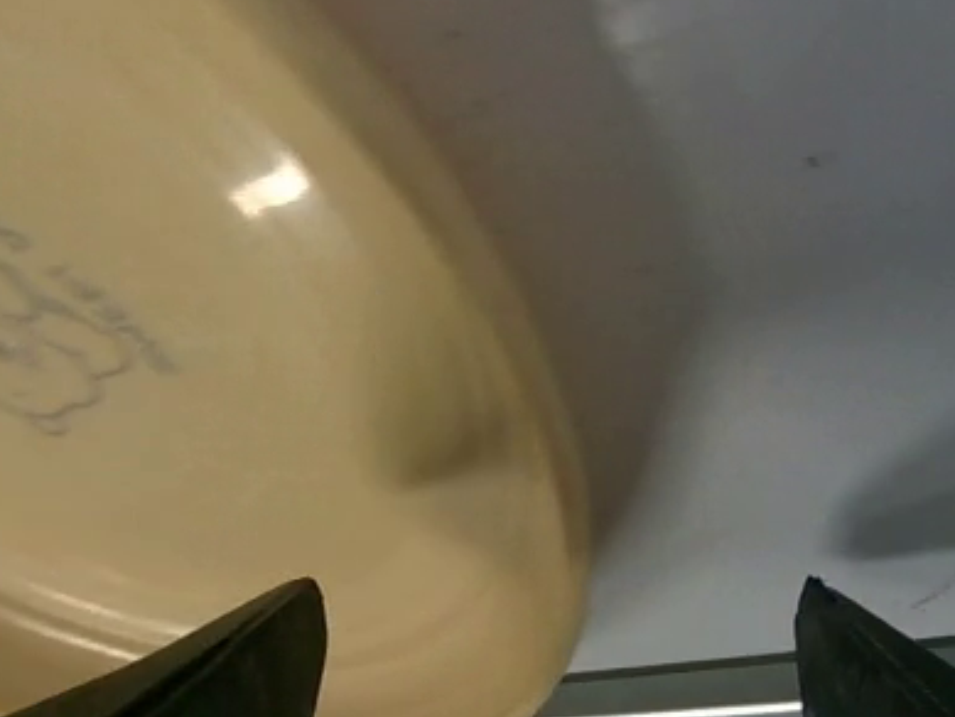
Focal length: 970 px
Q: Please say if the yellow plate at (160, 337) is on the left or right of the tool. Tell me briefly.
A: Left, that's it.
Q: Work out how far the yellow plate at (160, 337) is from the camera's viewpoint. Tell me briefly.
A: 150 mm or so.
